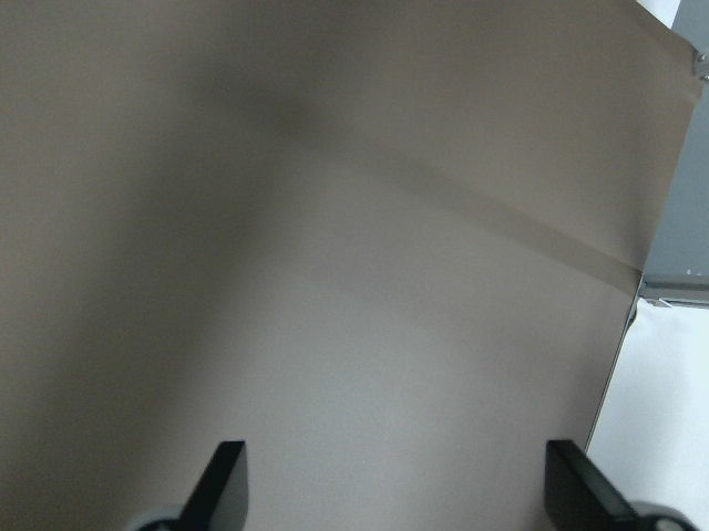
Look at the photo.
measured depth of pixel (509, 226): 513 mm
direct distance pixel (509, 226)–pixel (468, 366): 146 mm
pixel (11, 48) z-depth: 369 mm
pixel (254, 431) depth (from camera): 415 mm
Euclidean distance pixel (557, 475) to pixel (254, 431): 325 mm
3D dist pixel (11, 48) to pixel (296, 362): 319 mm
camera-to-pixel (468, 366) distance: 486 mm
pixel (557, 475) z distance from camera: 131 mm
